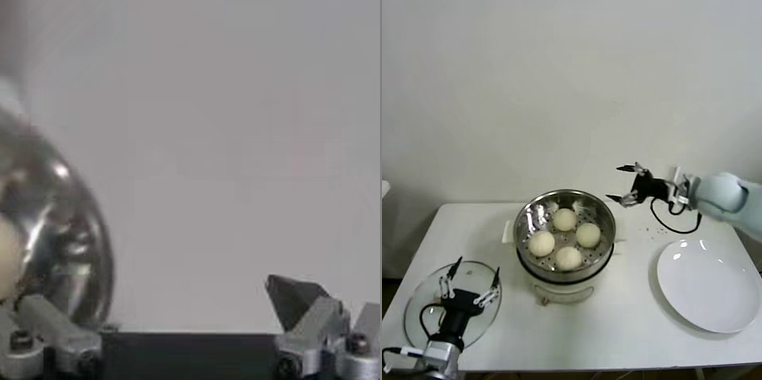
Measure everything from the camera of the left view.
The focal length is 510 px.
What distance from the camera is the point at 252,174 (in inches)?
19.23

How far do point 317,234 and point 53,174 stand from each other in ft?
0.730

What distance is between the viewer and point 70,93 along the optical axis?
774 millimetres

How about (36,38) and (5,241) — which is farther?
(36,38)

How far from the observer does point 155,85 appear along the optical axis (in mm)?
613

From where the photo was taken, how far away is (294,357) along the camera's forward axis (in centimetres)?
15.4

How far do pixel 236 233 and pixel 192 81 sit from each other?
181 millimetres

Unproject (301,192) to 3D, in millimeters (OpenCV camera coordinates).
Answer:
(95, 2, 445)

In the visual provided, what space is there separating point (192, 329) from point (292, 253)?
144 millimetres

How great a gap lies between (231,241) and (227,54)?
0.631ft

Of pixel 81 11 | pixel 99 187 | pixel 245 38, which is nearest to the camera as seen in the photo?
pixel 245 38

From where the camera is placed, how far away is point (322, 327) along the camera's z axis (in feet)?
0.567

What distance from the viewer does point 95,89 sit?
719 mm

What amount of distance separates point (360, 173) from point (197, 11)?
0.278 meters

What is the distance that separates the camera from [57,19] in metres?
0.834

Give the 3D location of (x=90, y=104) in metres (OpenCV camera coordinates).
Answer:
(-0.145, -0.124, 0.722)

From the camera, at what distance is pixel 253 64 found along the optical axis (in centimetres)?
50.0

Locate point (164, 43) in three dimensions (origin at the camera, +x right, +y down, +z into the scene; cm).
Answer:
(-3.1, -17.7, 60.7)

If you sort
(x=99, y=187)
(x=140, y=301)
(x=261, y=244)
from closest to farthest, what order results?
(x=261, y=244) < (x=140, y=301) < (x=99, y=187)

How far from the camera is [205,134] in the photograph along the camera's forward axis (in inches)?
21.32

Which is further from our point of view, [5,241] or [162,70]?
[162,70]

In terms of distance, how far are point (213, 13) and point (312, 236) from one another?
0.271 meters

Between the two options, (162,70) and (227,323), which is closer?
(227,323)
